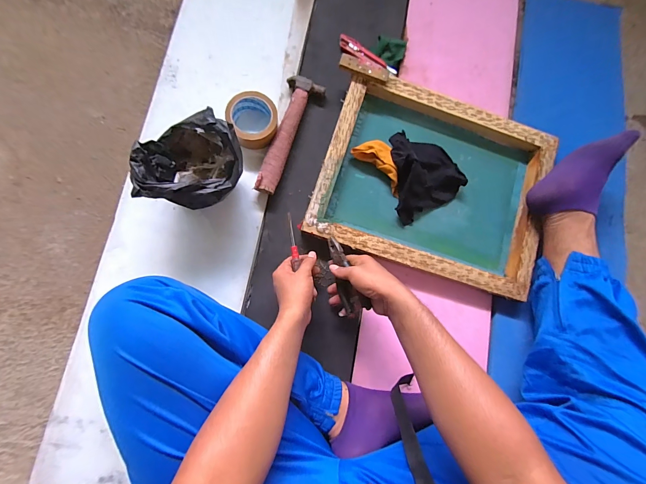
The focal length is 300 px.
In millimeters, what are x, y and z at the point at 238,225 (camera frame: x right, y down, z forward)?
(-169, -33, 610)

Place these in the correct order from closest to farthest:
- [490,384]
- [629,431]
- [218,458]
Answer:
1. [218,458]
2. [490,384]
3. [629,431]

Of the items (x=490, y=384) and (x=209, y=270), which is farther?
(x=209, y=270)

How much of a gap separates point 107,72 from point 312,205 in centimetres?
50.2

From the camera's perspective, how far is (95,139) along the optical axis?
60.6cm

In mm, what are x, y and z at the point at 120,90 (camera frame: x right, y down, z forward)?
(-413, -310, 621)

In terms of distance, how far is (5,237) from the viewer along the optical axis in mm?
571

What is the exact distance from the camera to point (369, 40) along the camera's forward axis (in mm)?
667

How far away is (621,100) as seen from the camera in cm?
70.5

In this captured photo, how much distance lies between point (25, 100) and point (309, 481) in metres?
0.847

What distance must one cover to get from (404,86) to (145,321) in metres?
0.645

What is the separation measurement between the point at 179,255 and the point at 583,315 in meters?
0.726

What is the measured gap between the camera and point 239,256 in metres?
0.606

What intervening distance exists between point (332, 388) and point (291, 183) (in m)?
0.396

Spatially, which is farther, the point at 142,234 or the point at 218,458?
the point at 142,234

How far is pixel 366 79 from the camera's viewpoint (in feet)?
2.040

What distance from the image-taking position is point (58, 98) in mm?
605

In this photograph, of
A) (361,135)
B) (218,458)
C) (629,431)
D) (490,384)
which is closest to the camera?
(218,458)

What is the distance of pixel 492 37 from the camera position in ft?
2.264

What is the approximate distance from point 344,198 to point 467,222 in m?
0.272

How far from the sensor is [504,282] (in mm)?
607

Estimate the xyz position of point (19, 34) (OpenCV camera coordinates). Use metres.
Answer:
(-0.601, -0.412, 0.603)
